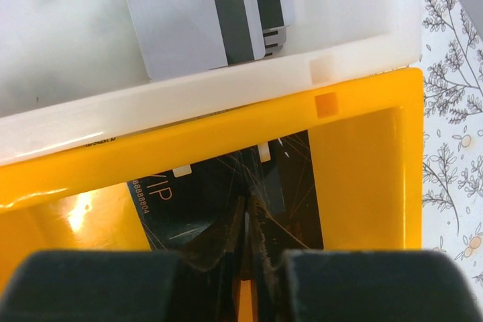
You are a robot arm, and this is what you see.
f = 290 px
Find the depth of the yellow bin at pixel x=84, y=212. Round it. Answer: 0.15 m
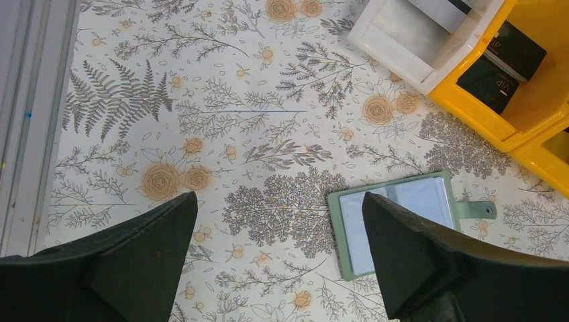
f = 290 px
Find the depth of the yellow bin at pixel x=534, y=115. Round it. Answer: 0.33 m
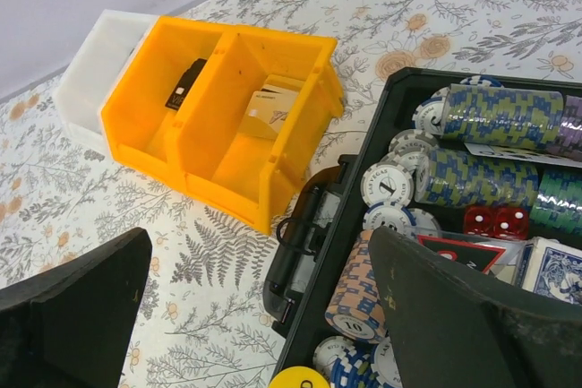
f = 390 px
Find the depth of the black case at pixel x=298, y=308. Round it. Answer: 0.30 m
